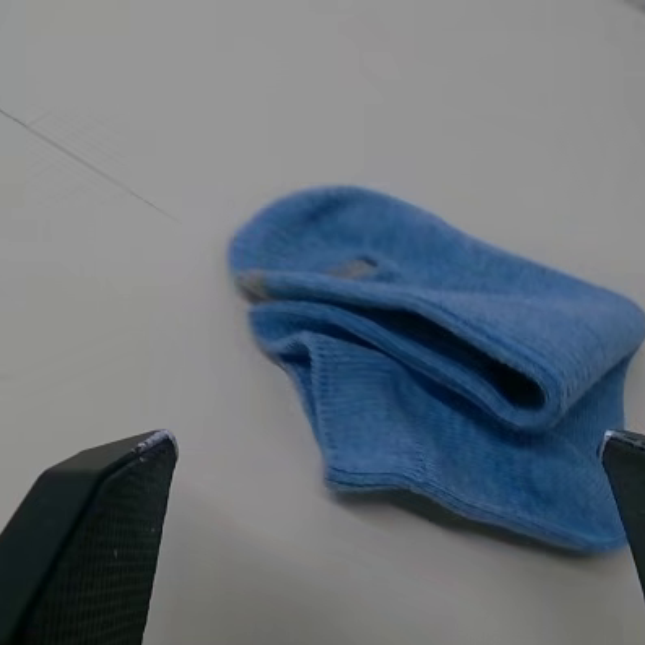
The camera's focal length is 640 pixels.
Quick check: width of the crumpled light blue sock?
0.105 meters
